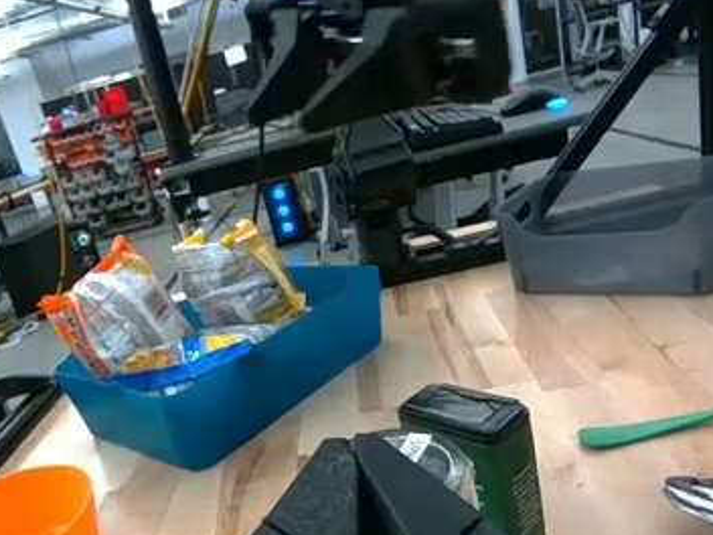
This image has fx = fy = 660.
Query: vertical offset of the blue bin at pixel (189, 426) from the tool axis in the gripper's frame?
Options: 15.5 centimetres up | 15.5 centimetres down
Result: 15.5 centimetres down
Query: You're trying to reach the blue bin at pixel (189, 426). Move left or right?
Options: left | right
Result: left
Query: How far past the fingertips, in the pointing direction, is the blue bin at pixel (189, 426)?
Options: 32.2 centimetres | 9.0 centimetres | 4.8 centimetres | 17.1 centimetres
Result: 32.2 centimetres
